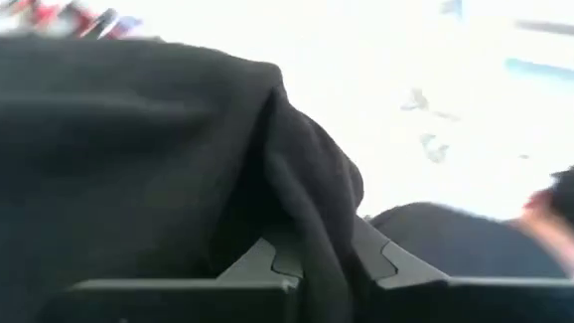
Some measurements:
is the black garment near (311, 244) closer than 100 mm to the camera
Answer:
yes
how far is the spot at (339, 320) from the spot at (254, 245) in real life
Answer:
22 mm
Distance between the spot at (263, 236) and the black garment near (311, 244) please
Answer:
12 mm
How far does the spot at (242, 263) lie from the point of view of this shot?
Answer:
62 mm
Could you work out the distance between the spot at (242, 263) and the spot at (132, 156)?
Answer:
51 mm
